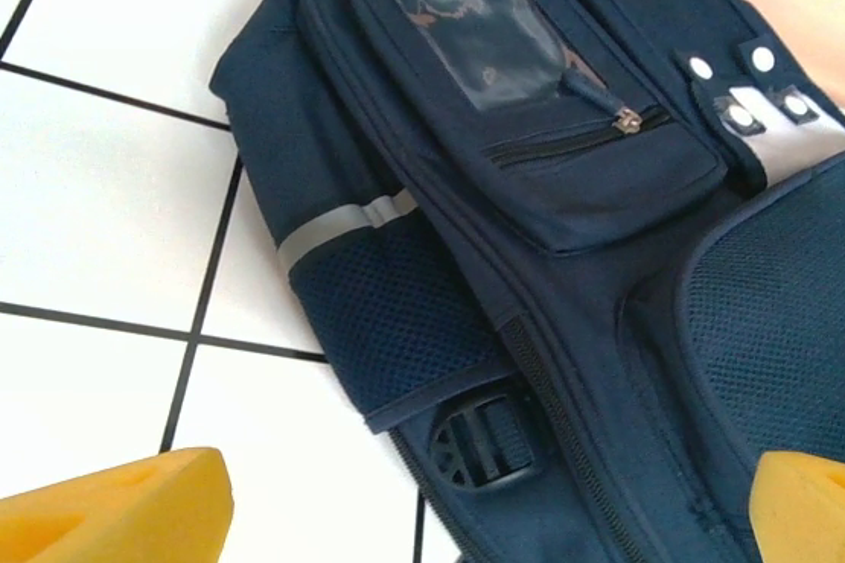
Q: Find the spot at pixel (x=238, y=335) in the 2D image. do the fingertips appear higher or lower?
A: lower
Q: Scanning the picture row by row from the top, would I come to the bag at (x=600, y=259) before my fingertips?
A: yes
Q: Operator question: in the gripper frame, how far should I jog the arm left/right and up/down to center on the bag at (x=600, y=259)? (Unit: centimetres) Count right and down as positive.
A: 4.2, 2.9
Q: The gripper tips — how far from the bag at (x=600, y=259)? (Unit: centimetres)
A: 14.4
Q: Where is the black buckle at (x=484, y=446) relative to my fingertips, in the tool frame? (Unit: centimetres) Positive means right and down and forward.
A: -0.2, 8.8, 9.9
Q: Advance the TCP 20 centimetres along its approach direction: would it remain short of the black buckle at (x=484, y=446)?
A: no
